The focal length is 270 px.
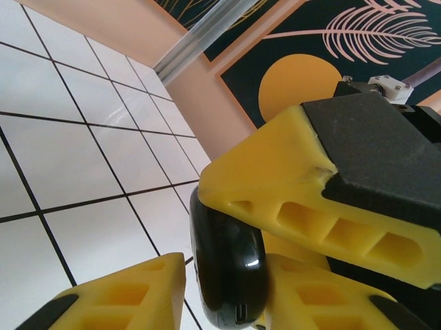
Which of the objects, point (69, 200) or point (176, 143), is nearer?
point (69, 200)

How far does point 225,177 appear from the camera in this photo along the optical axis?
7.7 cm

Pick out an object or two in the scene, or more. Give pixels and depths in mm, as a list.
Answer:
- case (227,268): 71 mm

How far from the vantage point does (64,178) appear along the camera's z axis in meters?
0.251

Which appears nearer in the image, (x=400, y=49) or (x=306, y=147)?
(x=306, y=147)

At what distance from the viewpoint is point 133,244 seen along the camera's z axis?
273 mm

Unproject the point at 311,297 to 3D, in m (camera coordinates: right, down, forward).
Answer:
(0.023, 0.033, 0.069)

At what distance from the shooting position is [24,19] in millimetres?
345

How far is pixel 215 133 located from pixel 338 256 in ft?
1.966

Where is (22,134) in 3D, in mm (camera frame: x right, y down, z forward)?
(-177, -29, 242)

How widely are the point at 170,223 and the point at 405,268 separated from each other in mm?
301

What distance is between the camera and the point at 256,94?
625mm

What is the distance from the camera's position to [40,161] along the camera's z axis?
9.53 inches

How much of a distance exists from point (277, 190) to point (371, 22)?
622 millimetres

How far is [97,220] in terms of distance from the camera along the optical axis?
10.02 inches

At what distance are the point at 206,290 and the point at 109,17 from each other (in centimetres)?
54.6

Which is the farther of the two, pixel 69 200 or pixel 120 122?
pixel 120 122

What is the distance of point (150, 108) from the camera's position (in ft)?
1.621
